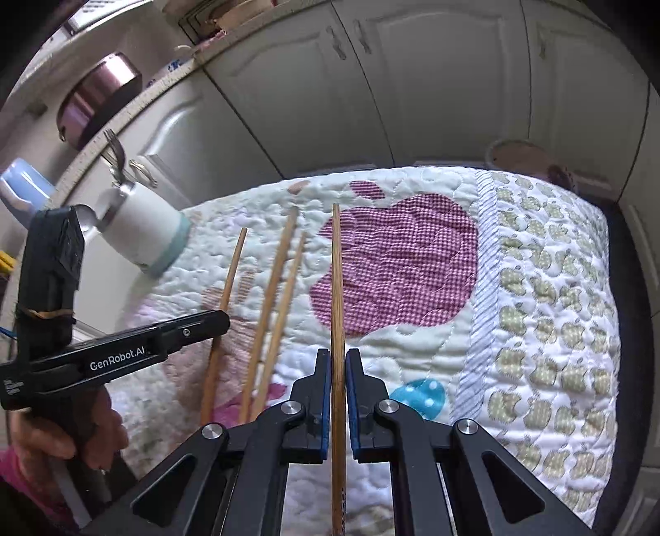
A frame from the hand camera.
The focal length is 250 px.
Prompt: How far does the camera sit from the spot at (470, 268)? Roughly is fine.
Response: 15 cm.

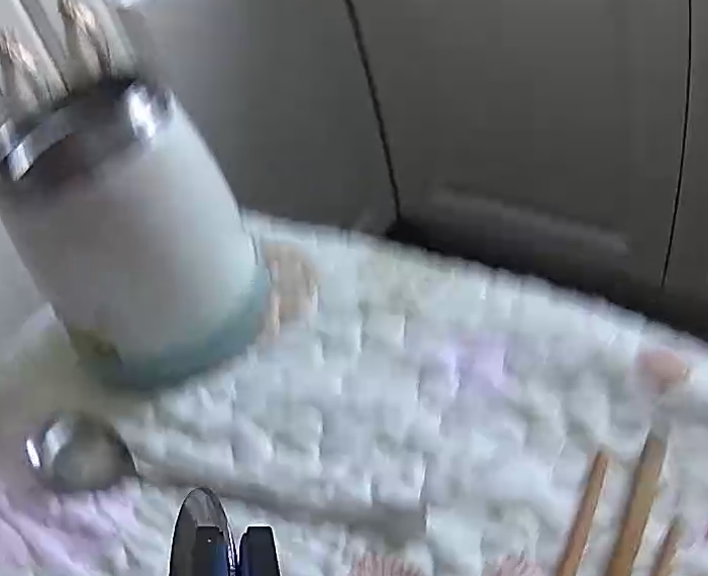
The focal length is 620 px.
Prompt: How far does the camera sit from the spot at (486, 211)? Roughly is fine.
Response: 97 cm.

